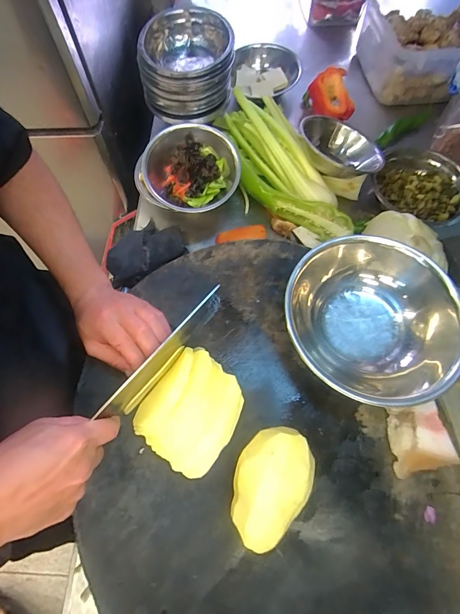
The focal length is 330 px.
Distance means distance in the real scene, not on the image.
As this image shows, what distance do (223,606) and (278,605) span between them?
2.00 inches

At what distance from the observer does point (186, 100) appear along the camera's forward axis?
1.843 feet

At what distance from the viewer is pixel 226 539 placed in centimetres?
35.5

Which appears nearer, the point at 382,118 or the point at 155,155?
the point at 155,155

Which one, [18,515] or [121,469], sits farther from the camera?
[121,469]

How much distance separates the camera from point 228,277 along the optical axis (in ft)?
1.503

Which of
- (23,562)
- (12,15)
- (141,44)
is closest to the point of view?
(12,15)

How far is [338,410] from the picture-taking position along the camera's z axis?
0.403m

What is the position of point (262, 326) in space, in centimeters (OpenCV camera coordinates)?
(3.9, 2.1, 43.6)

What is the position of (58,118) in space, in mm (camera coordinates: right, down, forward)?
(-298, -328, 529)

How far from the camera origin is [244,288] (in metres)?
0.452

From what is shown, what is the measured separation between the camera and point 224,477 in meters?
0.373

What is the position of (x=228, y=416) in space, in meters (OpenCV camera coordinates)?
(-0.003, 0.118, 0.382)

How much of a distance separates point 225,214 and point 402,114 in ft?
1.635

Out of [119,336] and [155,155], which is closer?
[119,336]

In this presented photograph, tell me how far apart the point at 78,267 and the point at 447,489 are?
1.542 feet

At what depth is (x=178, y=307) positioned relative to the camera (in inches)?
17.47

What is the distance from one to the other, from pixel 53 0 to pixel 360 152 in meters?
0.525

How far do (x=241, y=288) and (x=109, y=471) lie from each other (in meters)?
0.264

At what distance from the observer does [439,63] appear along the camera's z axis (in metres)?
0.617

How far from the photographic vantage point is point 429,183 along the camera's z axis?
597mm

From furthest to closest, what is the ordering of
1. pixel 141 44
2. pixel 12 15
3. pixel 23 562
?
1. pixel 23 562
2. pixel 141 44
3. pixel 12 15

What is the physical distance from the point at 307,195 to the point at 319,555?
18.25 inches
